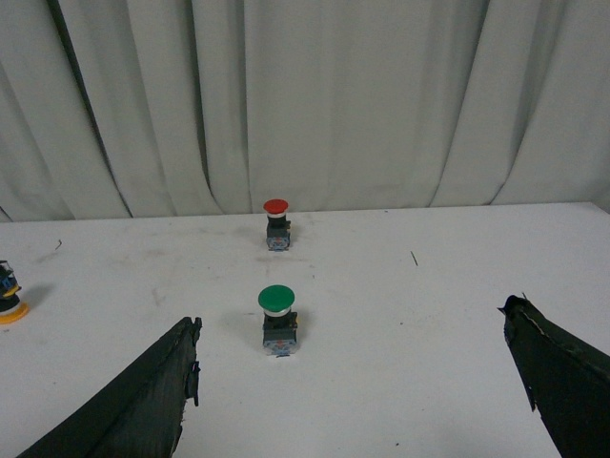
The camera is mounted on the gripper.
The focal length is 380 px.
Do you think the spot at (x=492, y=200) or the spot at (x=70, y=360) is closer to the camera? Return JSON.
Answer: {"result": "spot at (x=70, y=360)"}
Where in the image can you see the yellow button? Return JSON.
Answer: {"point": [8, 299]}
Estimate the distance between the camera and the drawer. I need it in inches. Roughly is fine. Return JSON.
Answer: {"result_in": null}
